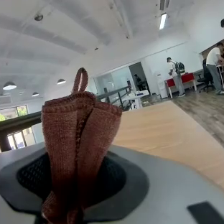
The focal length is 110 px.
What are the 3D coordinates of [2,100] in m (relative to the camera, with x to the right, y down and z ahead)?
(-7.778, -0.473, 5.249)

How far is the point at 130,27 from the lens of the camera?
441.3cm

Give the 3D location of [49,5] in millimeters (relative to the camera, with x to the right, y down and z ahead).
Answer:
(-1435, -2817, 1664)

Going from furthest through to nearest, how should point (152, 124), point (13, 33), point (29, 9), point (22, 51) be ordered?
point (22, 51) > point (13, 33) > point (29, 9) > point (152, 124)

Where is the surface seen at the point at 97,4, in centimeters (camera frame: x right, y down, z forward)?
(-17.3, -323.7, 237.8)

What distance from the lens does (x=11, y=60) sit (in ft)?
10.20

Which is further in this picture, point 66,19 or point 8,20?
point 66,19

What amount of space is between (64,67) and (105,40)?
11.344 ft

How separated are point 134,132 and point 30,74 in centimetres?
717.9

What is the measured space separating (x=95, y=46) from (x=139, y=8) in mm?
3231

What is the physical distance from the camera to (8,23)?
1.49 metres

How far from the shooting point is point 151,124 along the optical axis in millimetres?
843

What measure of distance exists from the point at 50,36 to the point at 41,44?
0.57 metres

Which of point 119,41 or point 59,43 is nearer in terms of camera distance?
point 59,43

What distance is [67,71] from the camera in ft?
22.43

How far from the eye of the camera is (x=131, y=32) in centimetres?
494.6

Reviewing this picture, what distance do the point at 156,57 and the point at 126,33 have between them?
2024 mm

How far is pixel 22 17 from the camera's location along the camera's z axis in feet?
5.19

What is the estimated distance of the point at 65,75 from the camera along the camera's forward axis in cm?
693.5

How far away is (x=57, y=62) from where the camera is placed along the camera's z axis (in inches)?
216.16

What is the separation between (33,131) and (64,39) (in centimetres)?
646.2

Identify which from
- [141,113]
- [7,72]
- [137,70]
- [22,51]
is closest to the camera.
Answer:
[141,113]
